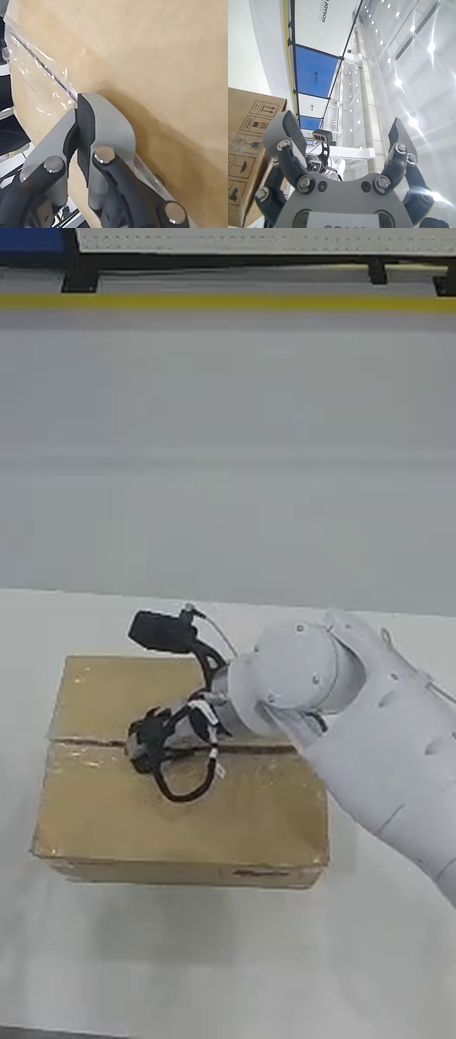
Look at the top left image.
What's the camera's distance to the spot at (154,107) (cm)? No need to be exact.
10cm

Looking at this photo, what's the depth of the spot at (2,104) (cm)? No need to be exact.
67cm

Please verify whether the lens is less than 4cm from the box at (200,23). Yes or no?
no

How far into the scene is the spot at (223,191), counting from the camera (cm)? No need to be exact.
10cm

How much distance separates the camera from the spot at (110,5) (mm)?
99mm

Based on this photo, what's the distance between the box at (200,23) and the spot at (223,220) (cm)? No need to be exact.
9cm

